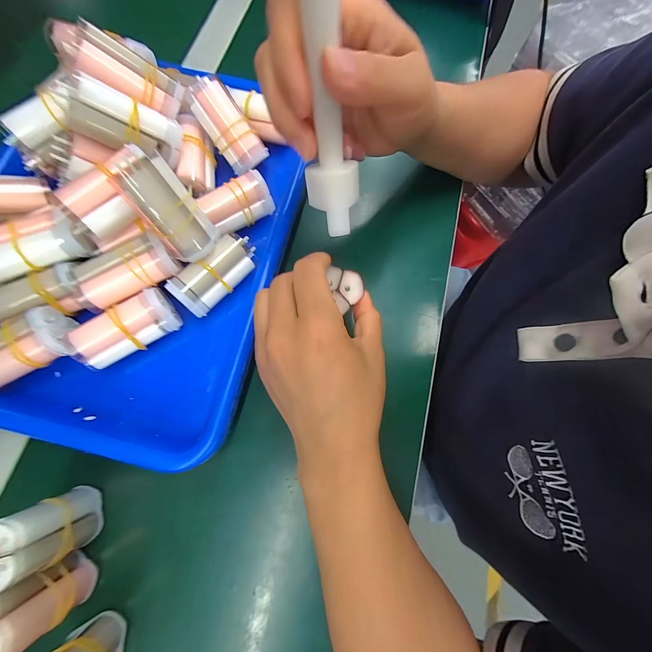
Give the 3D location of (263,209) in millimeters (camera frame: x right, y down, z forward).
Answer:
(-53, -98, 242)

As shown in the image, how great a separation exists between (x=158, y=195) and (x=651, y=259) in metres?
0.27

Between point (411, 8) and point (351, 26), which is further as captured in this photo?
point (411, 8)

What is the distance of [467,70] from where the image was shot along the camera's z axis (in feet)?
1.33

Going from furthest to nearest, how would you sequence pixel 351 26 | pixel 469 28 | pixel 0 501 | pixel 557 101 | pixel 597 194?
1. pixel 469 28
2. pixel 557 101
3. pixel 0 501
4. pixel 597 194
5. pixel 351 26

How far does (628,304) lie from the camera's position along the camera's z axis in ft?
0.48

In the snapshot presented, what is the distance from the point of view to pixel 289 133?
14.8 centimetres

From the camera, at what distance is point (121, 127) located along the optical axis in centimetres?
19.6

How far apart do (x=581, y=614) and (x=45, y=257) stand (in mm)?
366

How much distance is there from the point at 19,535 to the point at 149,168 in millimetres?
215

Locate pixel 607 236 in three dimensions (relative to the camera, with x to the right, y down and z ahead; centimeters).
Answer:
(16.9, -5.4, 17.3)

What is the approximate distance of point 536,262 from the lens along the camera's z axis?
0.21 m

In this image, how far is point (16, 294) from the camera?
19.8 centimetres

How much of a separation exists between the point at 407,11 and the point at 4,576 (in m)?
0.66

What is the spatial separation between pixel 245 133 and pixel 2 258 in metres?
0.19

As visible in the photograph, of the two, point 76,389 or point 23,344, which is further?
point 76,389

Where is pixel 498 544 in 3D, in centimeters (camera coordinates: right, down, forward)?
(11.7, 14.8, 19.6)

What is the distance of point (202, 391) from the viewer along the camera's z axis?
219 mm

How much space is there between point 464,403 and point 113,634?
0.926ft

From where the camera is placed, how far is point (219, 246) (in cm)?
21.3

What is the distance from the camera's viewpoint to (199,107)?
227 millimetres

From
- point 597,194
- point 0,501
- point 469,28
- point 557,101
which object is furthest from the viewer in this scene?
point 469,28

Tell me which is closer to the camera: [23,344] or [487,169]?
[23,344]
